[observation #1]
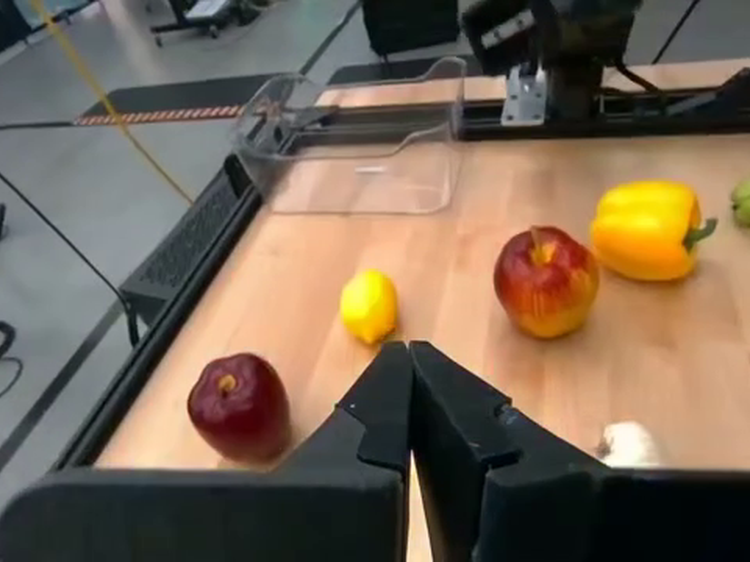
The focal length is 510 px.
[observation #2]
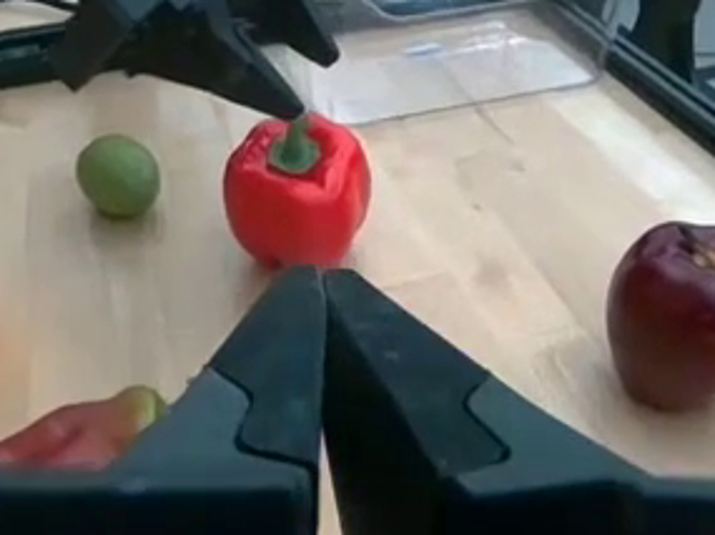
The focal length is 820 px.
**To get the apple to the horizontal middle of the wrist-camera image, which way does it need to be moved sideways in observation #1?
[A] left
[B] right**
[A]

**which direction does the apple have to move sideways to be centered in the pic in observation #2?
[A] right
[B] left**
[B]

